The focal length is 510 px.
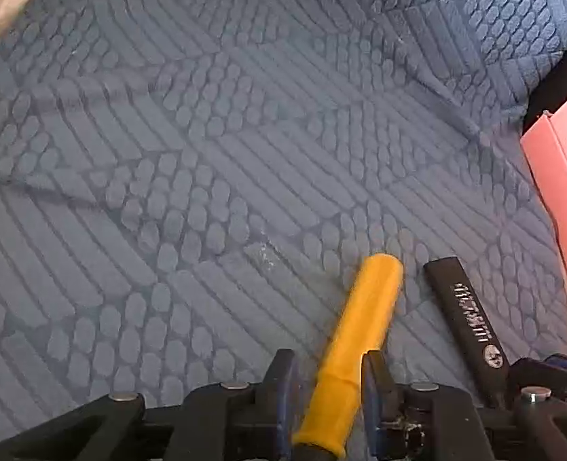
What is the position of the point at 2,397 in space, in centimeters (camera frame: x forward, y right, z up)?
(14.8, -9.7, -5.5)

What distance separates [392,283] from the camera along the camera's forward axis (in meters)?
0.208

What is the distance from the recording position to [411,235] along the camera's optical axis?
0.253m

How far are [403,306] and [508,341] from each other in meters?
0.066

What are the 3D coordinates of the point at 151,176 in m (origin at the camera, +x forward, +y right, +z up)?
(0.218, -0.058, 0.024)

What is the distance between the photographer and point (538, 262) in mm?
279

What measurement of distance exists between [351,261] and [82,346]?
0.402 feet

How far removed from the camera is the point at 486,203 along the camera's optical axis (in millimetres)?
292

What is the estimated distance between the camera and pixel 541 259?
0.923 feet

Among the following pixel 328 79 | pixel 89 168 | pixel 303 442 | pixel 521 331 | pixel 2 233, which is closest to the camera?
pixel 303 442

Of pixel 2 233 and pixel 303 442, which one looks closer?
pixel 303 442

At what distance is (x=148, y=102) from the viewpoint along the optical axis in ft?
0.791

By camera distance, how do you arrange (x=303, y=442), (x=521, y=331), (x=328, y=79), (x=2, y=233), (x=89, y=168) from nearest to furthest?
(x=303, y=442)
(x=2, y=233)
(x=89, y=168)
(x=521, y=331)
(x=328, y=79)

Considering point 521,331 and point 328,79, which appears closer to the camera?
point 521,331

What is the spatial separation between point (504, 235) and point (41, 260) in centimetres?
24.4

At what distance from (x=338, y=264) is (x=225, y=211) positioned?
5.5cm

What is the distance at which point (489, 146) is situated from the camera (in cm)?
30.8

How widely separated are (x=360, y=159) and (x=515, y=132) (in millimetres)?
159

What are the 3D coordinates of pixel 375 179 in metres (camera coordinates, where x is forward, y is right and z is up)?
(0.267, 0.048, 0.027)

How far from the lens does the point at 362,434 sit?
18.3 cm

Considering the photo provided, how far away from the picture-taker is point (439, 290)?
23.4 cm

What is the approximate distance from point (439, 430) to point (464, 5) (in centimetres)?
32.3
